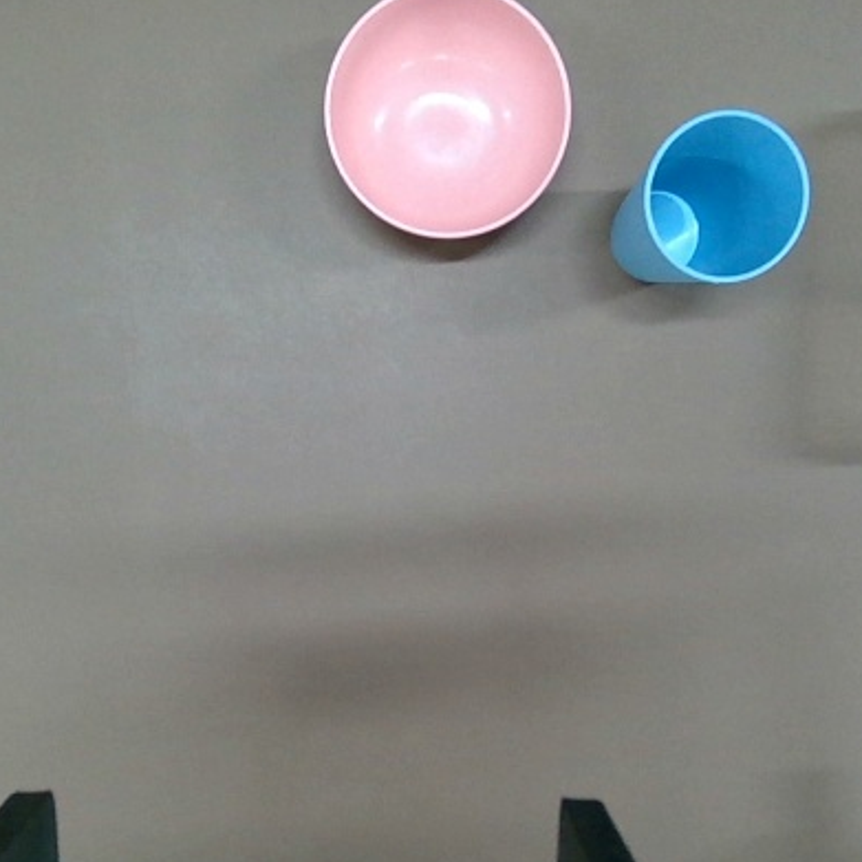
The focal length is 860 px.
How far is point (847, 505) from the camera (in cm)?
54.9
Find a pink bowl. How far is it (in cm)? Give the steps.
Position in the image: (450, 113)
Edge pixels: (338, 55), (559, 166)
Size in the image = sqrt((559 - 338)^2 + (166 - 55)^2) = 247 px
Actual size: about 13.6 cm
Distance = focal length * actual size / size in the image = 860 * 13.6 / 247 = 47.4 cm
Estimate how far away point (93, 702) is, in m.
0.558
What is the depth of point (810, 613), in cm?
55.8
